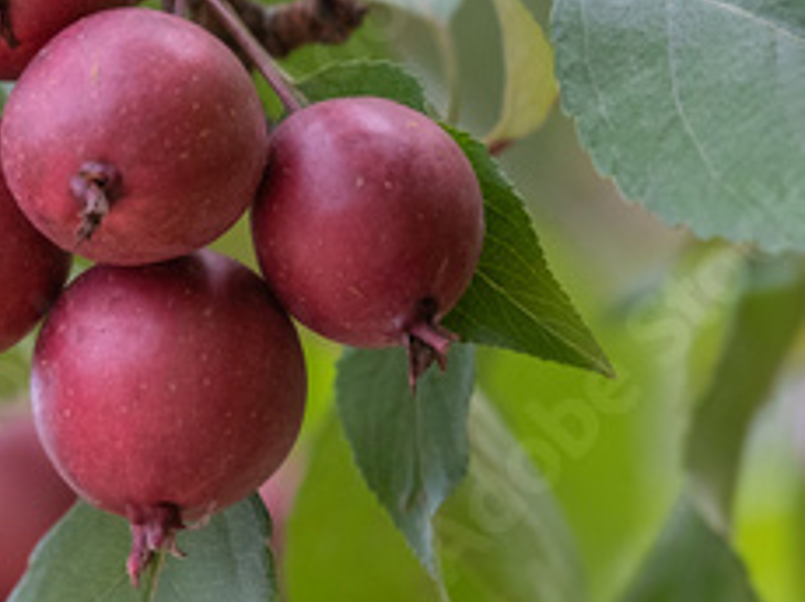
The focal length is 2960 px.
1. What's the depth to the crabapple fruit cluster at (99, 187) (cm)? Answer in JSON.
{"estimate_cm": 26.3}
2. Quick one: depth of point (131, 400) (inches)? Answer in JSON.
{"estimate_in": 10.8}
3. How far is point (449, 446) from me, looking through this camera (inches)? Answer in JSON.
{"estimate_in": 11.8}
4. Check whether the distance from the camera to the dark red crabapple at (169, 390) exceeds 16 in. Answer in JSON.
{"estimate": false}
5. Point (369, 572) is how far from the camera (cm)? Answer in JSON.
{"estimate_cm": 38.8}
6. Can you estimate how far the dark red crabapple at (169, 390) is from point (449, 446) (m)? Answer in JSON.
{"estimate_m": 0.041}
